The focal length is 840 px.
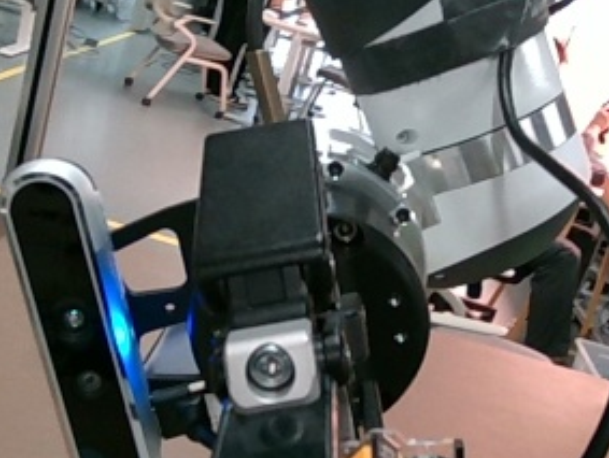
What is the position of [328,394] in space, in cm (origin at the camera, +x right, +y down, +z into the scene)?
(0.5, 3.2, 16.3)

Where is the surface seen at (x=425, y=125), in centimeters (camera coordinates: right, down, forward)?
(5.2, -4.4, 35.6)

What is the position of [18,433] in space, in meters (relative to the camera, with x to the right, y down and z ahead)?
(-0.288, 0.208, 0.881)

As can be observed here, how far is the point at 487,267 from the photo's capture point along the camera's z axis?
371mm

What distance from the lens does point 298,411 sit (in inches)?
6.22

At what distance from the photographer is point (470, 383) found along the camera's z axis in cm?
128.4

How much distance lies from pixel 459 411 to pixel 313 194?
104.9 centimetres

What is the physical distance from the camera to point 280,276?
18.0 centimetres

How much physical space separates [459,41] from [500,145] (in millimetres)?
47

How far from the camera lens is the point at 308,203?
0.194 m

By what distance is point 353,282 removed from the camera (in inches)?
10.93

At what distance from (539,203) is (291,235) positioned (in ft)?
0.669

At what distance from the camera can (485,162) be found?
355 mm

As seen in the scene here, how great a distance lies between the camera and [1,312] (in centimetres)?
110.3

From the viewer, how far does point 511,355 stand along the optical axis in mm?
1437
